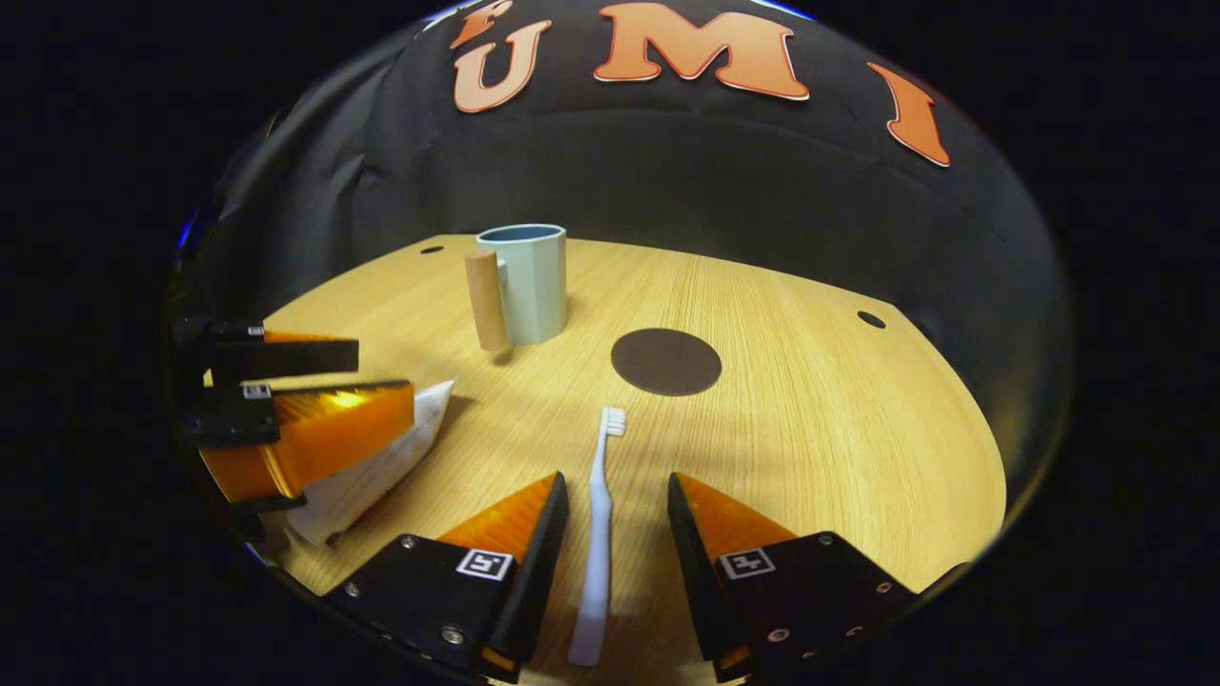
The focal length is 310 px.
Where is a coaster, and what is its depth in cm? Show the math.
Position in the image: (665, 361)
Edge pixels: (612, 362), (721, 362)
Apparent size = 721 − 612 = 109 px
Physical size ≈ 8.7 cm
Depth = focal length × physical size ÷ apparent size = 310 × 8.7 ÷ 109 = 24.7 cm
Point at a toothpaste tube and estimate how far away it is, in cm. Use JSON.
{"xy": [367, 467], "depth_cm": 11.0}
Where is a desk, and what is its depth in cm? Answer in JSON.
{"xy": [839, 429], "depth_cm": 17.1}
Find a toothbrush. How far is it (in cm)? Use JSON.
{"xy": [599, 534], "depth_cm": 11.4}
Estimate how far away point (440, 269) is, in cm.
41.6
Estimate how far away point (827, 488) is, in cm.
13.1
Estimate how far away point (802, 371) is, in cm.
22.9
